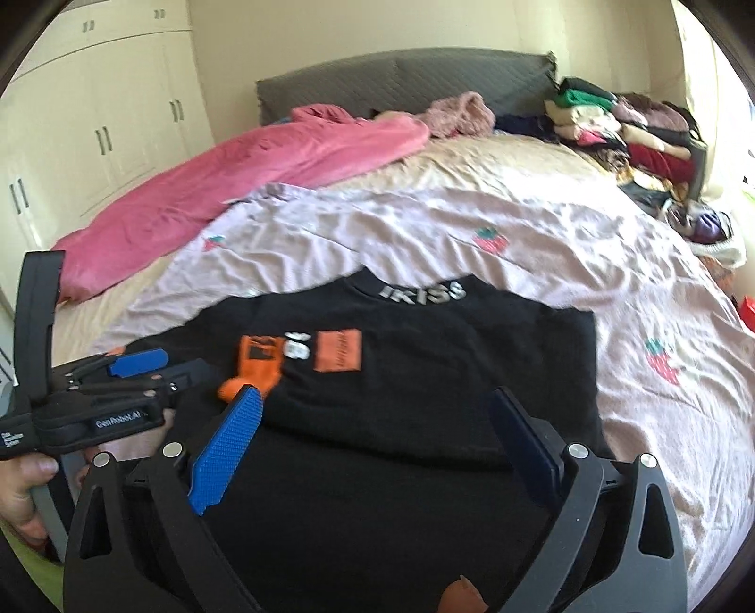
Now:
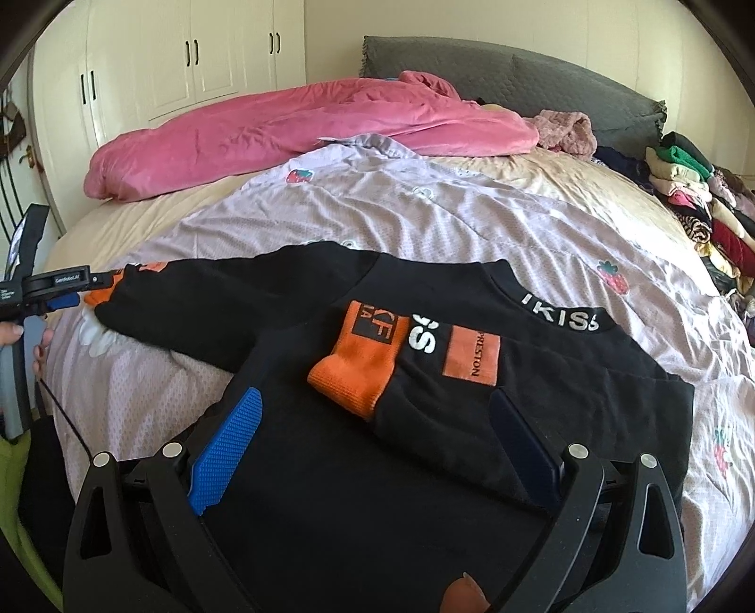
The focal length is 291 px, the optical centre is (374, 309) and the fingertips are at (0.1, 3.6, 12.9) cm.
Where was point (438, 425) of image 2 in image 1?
[308, 407]
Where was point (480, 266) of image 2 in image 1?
[342, 279]
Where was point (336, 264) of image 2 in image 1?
[236, 312]
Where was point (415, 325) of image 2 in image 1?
[287, 340]
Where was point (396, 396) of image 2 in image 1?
[279, 395]
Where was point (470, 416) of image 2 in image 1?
[334, 395]
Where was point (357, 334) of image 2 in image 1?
[250, 359]
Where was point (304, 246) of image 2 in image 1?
[214, 306]
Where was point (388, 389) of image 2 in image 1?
[273, 391]
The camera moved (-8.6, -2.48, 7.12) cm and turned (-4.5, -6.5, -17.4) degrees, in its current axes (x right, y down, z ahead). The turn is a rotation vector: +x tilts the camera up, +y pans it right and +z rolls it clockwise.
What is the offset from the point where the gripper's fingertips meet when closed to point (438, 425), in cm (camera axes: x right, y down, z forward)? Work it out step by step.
Same point in image 1: (308, 407)
Lens distortion: too large to triangulate
Depth ≈ 16.3 cm
Right of the camera ≈ 3.8 cm
Down from the camera ≈ 7.0 cm
From the fingertips = (right, down, depth) − fingertips = (3.8, 7.0, 16.3) − (0.1, 3.6, 12.9) = (3.7, 3.4, 3.4) cm
Would the fingertips close on that exact spot? no
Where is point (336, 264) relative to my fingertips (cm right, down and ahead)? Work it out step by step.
Same point in image 1: (236, 312)
Lens distortion: too large to triangulate
Depth ≈ 26.8 cm
Right of the camera ≈ -3.6 cm
Down from the camera ≈ -4.3 cm
From the fingertips = (right, down, depth) − fingertips = (-3.6, -4.3, 26.8) − (0.1, 3.6, 12.9) = (-3.7, -7.9, 13.9) cm
Would the fingertips close on that exact spot? no
